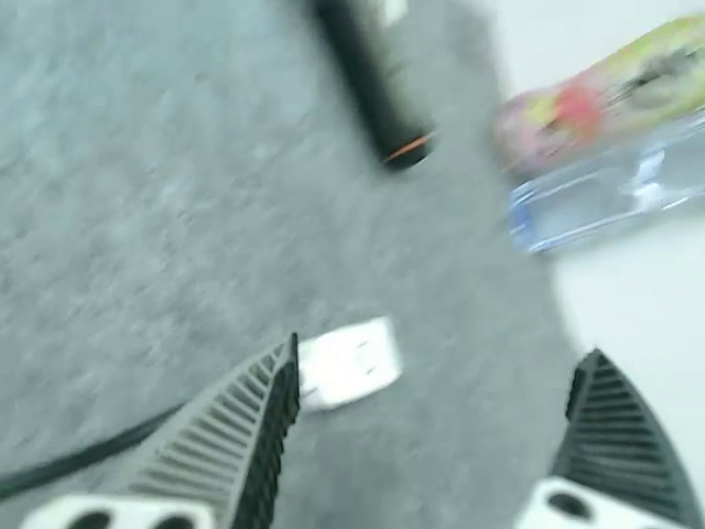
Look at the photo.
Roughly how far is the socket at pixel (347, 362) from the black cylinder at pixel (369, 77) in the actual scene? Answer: About 166 millimeters.
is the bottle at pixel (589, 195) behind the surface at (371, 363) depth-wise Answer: Yes.
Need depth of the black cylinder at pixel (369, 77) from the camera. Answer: About 284 millimeters.
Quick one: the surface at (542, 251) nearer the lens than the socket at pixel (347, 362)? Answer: No.
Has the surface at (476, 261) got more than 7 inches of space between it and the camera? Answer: Yes.
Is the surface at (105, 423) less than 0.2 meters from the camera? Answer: Yes.
